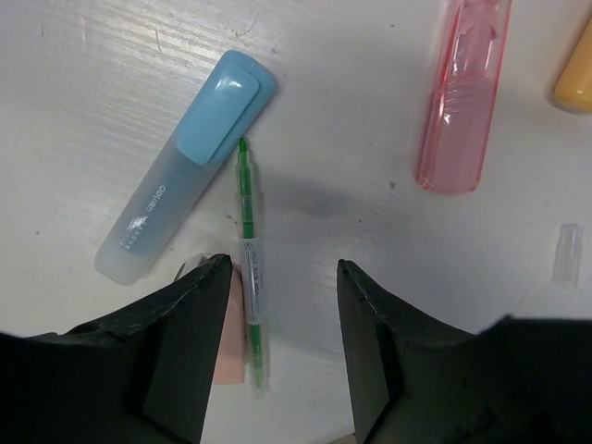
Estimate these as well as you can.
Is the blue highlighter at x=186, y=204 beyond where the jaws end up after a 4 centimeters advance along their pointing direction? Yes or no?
no
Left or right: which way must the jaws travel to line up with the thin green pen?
left
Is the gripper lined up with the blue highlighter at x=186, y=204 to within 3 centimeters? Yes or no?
no
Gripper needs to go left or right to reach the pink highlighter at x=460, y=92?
right
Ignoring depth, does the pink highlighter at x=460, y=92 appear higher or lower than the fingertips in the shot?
higher
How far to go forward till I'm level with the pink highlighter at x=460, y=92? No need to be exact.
5 centimeters
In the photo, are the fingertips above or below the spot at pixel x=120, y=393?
above
